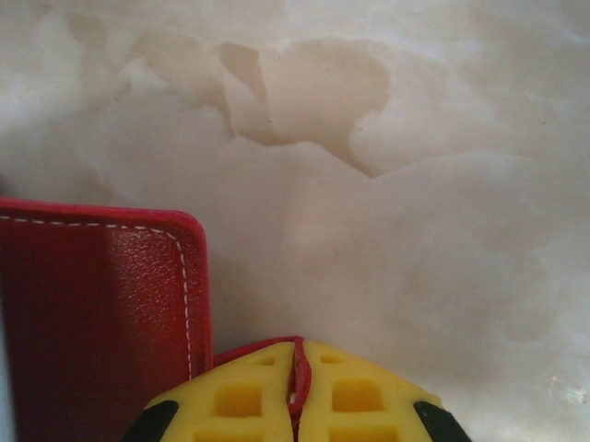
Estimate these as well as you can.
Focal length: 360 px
depth separation point (210, 387) to point (417, 331) (inches):
1
lens-to-point (237, 308) distance (inches):
4
lens-to-point (167, 56) distance (inches):
3
point (278, 282) observed depth (inches):
4
point (182, 103)–point (171, 211) distance (inches):
1
camera depth of point (182, 103) (inches):
3
